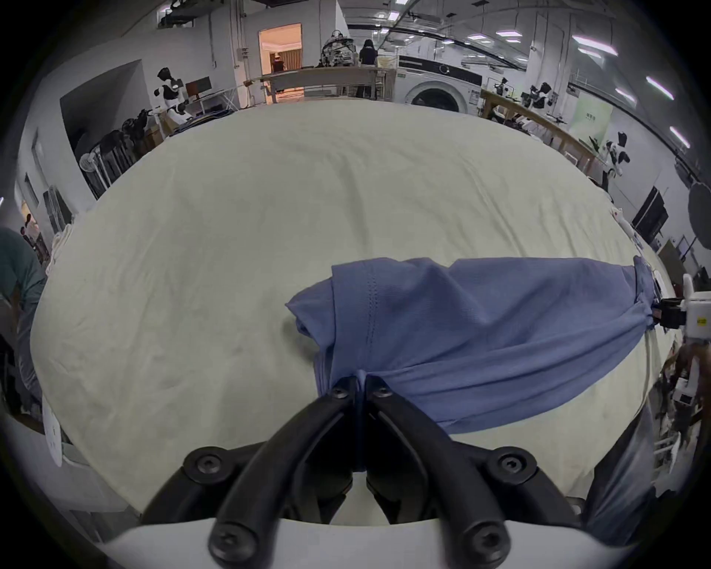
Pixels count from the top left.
What depth does the camera see the spot at (439, 106) at? [inches] Reply in plain English.
Somewhere near 39.8 in.
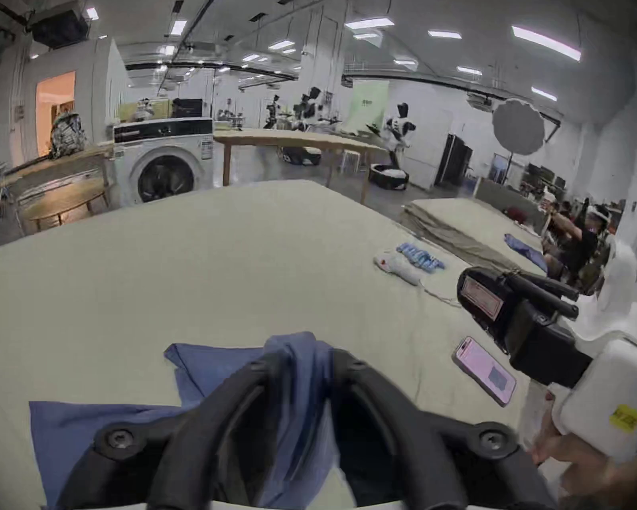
What depth does the camera see the spot at (199, 374) at? [inches] Reply in plain English.
Somewhere near 9.6 in.
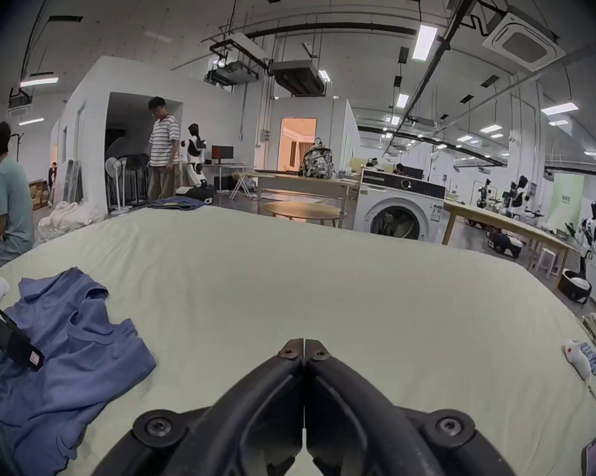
What depth does the camera see the spot at (358, 309) at? [inches] Reply in plain English.
Somewhere near 14.8 in.
